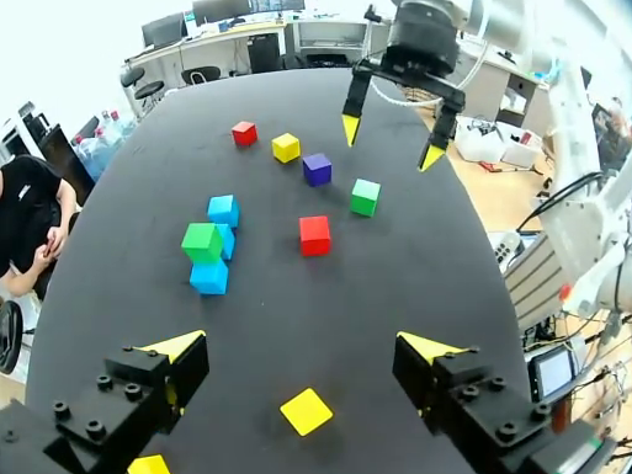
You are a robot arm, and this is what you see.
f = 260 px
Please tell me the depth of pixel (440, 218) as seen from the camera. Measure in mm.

Looks like 316mm.

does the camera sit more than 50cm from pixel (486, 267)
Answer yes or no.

No.

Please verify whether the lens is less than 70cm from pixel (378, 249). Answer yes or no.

Yes.

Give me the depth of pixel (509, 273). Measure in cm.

Roughly 53cm.

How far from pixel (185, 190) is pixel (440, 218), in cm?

The distance is about 37cm.

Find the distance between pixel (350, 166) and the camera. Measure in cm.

That's 38cm.

